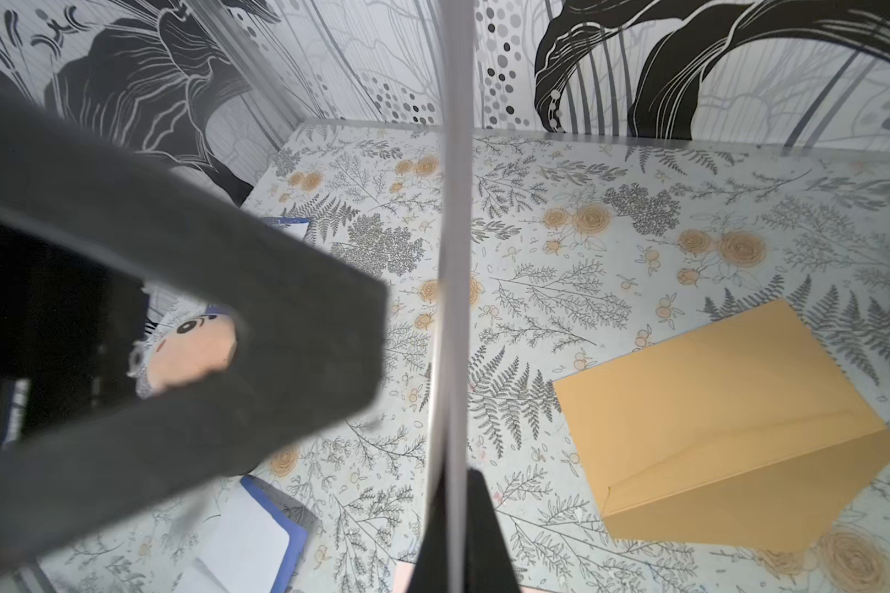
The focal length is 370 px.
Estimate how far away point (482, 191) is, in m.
0.505
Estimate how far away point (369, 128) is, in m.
0.654
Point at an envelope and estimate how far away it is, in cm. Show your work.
Location: (732, 440)
Edge pixels: (594, 496), (861, 398)
Apparent span = √((861 − 594)² + (496 − 398)²) = 284 px
Physical span ≈ 21.9 cm
Depth = focal length × physical span ÷ apparent span = 370 × 21.9 ÷ 284 = 28.5 cm
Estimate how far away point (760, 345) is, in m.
0.323
